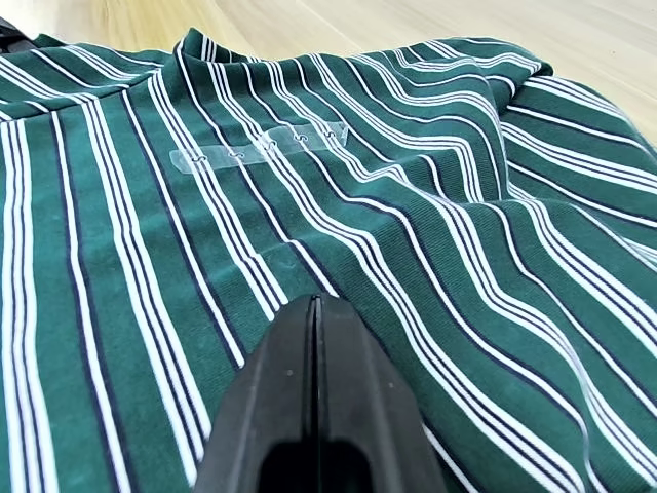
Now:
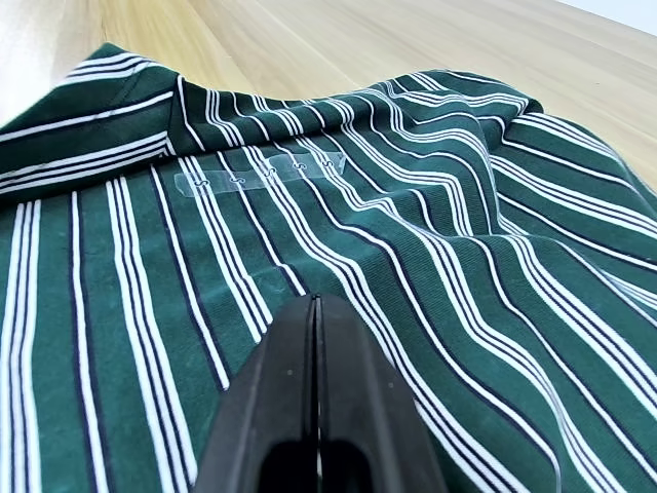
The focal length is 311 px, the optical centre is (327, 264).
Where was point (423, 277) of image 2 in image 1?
[437, 242]
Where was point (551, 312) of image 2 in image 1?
[570, 278]
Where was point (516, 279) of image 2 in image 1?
[532, 245]
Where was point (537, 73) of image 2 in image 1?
[554, 41]
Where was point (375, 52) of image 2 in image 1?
[384, 19]
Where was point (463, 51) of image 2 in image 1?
[476, 18]
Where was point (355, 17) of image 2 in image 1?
out of view
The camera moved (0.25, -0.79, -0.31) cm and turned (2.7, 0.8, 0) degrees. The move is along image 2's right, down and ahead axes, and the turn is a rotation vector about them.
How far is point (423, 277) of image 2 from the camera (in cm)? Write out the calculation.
Same point in image 1: (437, 242)
Lens distortion: small
Without the rotation = (437, 242) rotated by (-2.7, -0.8, 0) degrees = (432, 257)
Disparity in y = 257 - 277 = -20 px
Pixels from centre = 257 - 264 = -7 px
Depth = (focal length * move down - pixels from centre * move ahead) / disparity = (311 * (-0.79) - (-7) * (-0.31)) / (-20) = (-245.69 - 2.17) / (-20) = -247.86 / (-20) = 12.4 cm
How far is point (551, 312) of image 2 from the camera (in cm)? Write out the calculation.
Same point in image 1: (570, 278)
Lens distortion: small
Without the rotation = (570, 278) rotated by (-2.7, -0.8, 0) degrees = (564, 292)
Disparity in y = 292 - 312 = -20 px
Pixels from centre = 292 - 264 = 28 px
Depth = (focal length * move down - pixels from centre * move ahead) / disparity = (311 * (-0.79) - 28 * (-0.31)) / (-20) = (-245.69 - (-8.68)) / (-20) = -237.01 / (-20) = 11.9 cm
